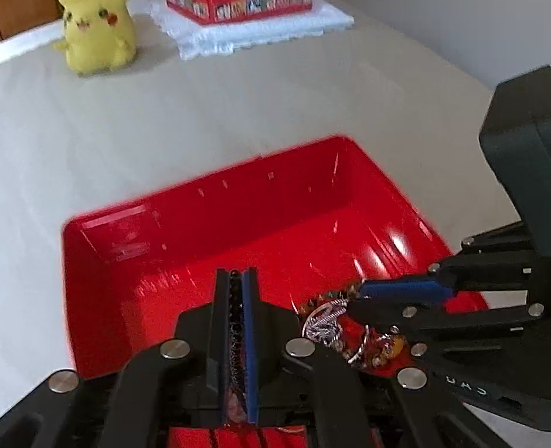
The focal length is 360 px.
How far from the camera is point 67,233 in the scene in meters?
0.237

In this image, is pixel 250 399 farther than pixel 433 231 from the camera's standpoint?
No

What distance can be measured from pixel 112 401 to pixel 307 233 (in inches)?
10.60

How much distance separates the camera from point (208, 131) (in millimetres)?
412

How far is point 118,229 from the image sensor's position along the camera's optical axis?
0.883 ft

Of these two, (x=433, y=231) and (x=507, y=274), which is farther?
(x=433, y=231)

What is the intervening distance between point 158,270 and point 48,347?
0.118 meters

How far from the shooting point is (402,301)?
17.7cm

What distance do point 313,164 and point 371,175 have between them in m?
0.053

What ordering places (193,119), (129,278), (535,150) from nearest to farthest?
1. (535,150)
2. (129,278)
3. (193,119)

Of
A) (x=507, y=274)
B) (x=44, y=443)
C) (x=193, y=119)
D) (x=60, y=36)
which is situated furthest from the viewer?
(x=60, y=36)

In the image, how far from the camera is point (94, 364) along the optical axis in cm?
19.8

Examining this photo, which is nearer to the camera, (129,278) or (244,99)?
(129,278)

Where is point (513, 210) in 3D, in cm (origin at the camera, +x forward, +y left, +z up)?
(33.3, -26.3, 0.7)

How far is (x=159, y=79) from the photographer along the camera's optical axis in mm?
497

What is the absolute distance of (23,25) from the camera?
135.1cm

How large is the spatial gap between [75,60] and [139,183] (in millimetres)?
316

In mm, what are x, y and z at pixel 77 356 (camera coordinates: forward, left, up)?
(183, 115, -84)

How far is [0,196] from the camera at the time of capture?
34.2cm

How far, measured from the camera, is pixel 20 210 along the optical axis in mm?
328

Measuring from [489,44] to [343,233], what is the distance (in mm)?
1024

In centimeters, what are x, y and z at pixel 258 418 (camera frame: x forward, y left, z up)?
(7.1, 0.3, -4.3)

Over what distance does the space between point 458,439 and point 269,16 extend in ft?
2.301
